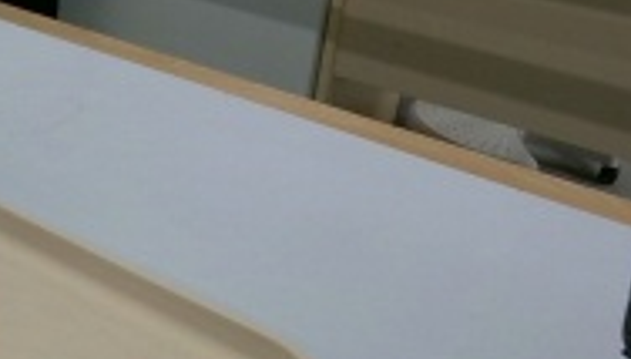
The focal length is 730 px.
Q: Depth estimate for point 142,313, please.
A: 26.1 cm or so.
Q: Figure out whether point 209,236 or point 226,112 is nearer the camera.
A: Point 209,236 is the nearer one.
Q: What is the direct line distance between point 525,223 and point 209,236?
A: It's about 16.8 cm.
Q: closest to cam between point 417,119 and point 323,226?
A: Point 323,226.
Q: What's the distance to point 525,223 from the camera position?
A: The camera is 39.0 cm from point 525,223.
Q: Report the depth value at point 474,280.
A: It's roughly 33.0 cm from the lens.
